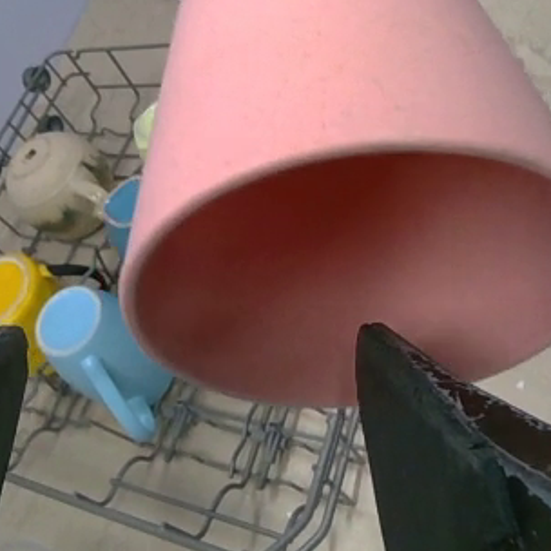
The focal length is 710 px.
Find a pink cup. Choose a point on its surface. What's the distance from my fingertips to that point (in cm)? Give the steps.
Where the fingertips would meet: pixel (189, 342), depth ~ 14.8 cm
Pink cup: pixel (274, 207), depth ~ 17.9 cm
Ahead = object depth - fingertip depth = 17.9 - 14.8 = 3.1 cm
Right of the fingertips ~ 2.0 cm
Down from the fingertips ~ -2.9 cm
Total distance = sqrt(ahead**2 + right**2 + down**2) = sqrt(3.1**2 + 2.0**2 + (-2.9)**2) = 4.7 cm
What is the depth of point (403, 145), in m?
0.10
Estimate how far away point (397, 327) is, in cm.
16.2
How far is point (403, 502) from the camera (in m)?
0.11
